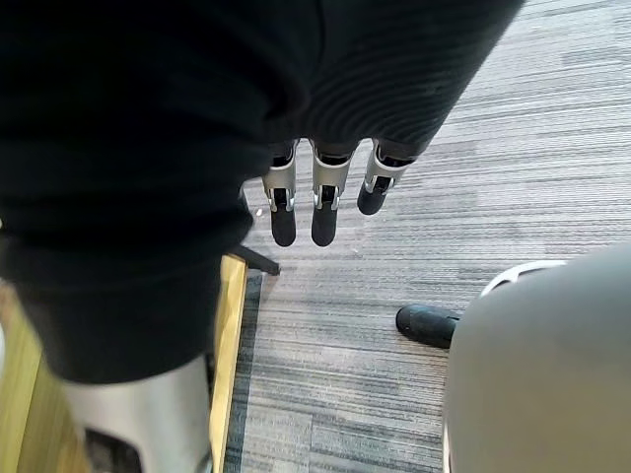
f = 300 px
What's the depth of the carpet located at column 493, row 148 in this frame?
0.550 m

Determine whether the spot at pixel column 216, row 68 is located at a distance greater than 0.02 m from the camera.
Yes

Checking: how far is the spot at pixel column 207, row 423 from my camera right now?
0.068 m

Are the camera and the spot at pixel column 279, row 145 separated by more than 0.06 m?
Yes

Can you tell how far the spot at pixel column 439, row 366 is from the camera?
0.499 m

